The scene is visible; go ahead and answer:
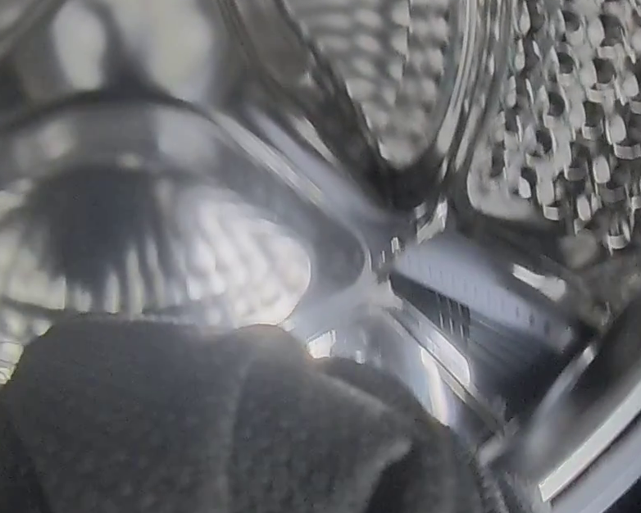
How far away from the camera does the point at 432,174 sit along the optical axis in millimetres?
331

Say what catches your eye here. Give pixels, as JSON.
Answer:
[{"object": "drum", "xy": [124, 38]}]

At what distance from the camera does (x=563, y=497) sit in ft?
0.41

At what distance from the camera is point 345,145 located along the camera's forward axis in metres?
0.31

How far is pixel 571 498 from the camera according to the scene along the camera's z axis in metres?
0.12

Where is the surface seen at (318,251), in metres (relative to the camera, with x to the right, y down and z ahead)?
(-0.002, -0.004, 0.343)

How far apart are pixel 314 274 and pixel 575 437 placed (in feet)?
0.80

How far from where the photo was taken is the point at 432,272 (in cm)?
30.1

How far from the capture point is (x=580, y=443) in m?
0.13

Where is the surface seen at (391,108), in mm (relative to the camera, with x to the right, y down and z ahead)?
(53, -109, 314)

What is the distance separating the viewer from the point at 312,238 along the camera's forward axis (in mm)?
336

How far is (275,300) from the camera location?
33.8 cm
